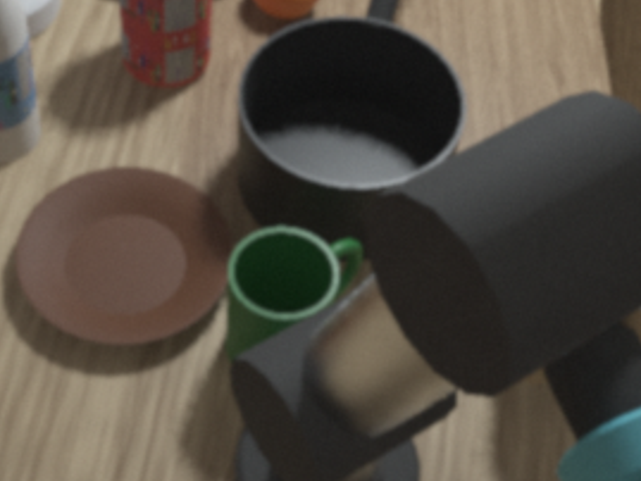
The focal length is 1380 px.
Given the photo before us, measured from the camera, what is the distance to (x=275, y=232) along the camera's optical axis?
3.141ft

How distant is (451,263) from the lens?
21.46 inches

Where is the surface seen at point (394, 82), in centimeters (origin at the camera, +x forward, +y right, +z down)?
(112.1, 5.9, -12.7)

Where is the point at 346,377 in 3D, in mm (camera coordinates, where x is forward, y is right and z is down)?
(730, 14, 72)

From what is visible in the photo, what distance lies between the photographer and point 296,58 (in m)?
1.100

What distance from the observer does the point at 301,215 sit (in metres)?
1.023

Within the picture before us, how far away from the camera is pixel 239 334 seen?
0.956m

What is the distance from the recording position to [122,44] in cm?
113.5

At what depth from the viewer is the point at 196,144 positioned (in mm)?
1118

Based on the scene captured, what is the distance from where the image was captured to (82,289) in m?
1.022

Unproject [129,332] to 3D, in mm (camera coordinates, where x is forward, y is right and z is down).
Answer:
(991, -137, 66)

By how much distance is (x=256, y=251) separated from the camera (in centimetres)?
96.7
